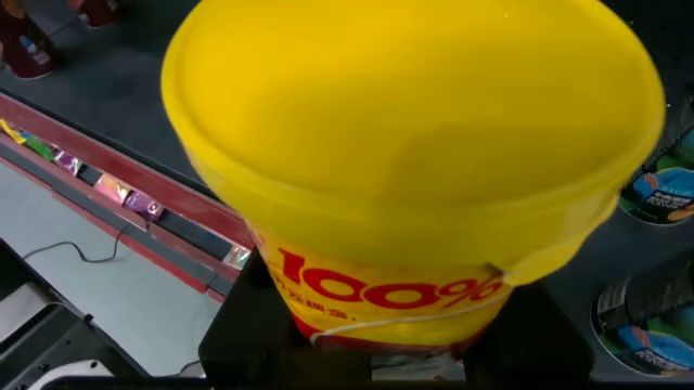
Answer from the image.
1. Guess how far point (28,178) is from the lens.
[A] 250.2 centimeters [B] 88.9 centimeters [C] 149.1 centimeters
[C]
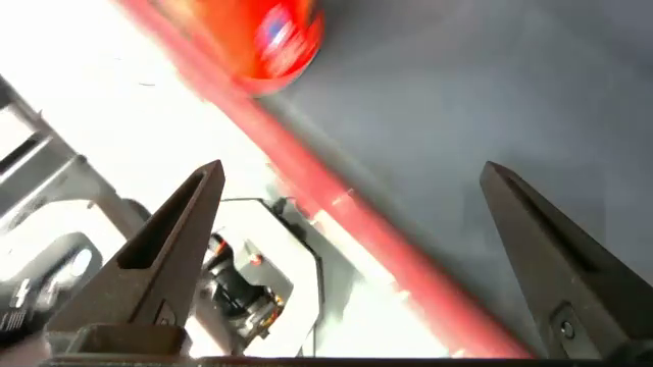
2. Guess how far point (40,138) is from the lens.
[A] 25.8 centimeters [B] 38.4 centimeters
[B]
